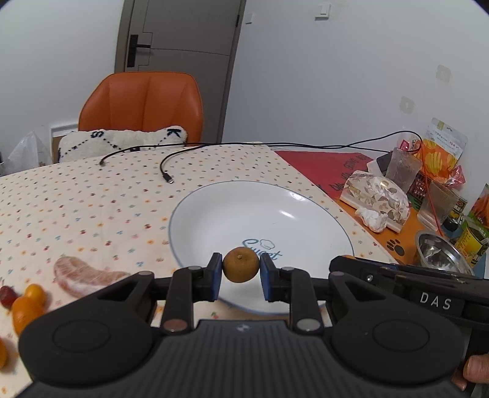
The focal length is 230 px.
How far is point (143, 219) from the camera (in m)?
0.274
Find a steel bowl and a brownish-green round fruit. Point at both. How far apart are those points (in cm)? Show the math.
Steel bowl: pixel (435, 252), depth ≈ 27.0 cm
Brownish-green round fruit: pixel (241, 263), depth ≈ 13.9 cm
Gap in the image plane ≈ 32.3 cm
Depth gap = 27.0 - 13.9 = 13.1 cm
Distance = √(gap in the image plane² + depth gap²) = √(32.3² + 13.1²) = 34.9 cm
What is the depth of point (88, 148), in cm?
59.3
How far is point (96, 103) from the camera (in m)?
0.630
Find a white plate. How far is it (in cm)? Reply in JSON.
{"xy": [219, 217], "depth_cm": 28.6}
